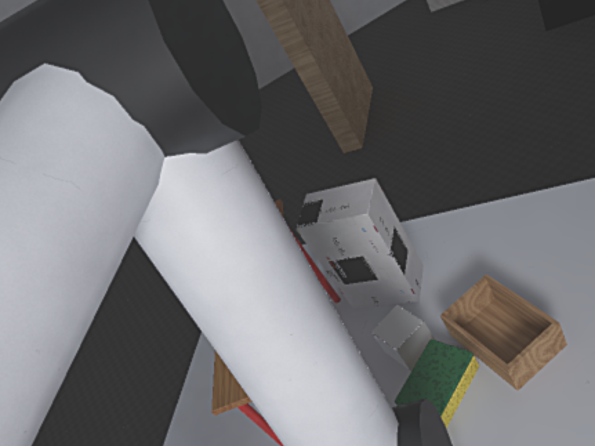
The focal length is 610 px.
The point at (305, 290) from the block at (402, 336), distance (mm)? roughly 372 millimeters
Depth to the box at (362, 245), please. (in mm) roughly 702 millimeters
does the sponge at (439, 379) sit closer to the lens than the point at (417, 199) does yes
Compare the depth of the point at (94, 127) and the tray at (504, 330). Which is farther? the tray at (504, 330)
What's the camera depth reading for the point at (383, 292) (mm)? roughly 759 millimeters
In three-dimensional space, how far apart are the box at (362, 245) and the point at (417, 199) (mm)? roughly 1353 millimeters
